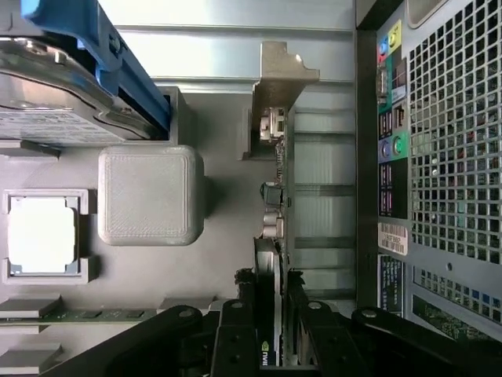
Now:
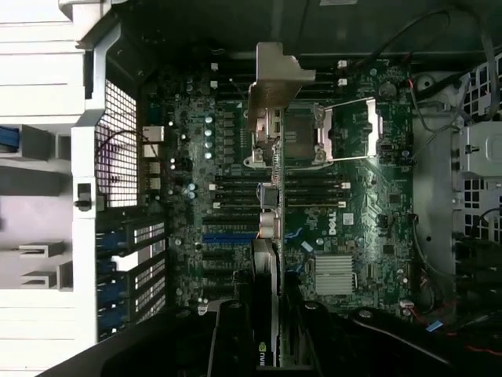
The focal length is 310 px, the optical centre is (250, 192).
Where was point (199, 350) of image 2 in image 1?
on the gripper
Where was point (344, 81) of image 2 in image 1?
out of view
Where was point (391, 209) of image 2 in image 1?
out of view
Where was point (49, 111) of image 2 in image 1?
[187, 72]
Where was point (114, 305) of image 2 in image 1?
out of view
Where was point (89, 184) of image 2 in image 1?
out of view
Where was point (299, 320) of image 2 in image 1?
on the gripper
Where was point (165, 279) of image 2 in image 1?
hidden
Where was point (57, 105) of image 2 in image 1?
[202, 63]
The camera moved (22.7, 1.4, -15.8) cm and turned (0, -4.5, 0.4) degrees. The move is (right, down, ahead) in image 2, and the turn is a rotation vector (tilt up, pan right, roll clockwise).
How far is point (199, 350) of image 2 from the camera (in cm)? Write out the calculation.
In image 1: it moves with the camera, so can't triangulate
Depth ~ 9.7 cm
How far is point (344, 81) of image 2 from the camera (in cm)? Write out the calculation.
In image 1: out of view, so can't triangulate
Depth ~ 33.7 cm
